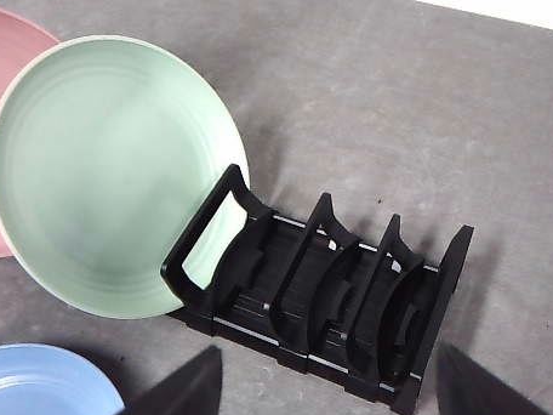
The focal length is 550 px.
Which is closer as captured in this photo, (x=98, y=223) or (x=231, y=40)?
(x=98, y=223)

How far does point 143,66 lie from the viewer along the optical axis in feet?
1.39

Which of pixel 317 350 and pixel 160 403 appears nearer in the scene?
pixel 160 403

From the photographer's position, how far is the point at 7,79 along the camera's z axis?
0.49m

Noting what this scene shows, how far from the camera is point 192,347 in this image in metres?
0.43

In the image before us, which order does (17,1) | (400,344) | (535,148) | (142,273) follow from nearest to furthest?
(400,344) < (142,273) < (535,148) < (17,1)

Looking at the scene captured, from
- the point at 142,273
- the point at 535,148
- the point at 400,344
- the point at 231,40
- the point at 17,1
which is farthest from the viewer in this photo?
the point at 17,1

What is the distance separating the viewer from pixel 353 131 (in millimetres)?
539

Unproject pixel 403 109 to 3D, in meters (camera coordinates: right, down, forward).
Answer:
(0.128, -0.099, 0.549)

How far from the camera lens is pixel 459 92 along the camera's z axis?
0.55 m

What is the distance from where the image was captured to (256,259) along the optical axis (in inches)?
17.49

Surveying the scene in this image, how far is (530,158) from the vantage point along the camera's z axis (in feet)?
1.62

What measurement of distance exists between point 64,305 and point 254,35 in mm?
361

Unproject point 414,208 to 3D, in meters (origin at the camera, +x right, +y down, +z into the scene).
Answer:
(0.122, 0.000, 0.476)

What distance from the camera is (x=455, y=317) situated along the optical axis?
412mm

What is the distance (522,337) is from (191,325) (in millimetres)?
254

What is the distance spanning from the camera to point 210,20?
66.7cm

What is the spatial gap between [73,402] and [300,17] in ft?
1.55

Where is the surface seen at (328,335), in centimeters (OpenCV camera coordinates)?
(3.8, 9.6, 40.4)

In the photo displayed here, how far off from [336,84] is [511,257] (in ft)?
0.85

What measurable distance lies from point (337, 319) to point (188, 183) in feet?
0.54

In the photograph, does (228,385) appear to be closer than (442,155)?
Yes

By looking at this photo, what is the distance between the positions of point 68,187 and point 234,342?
16.4 centimetres
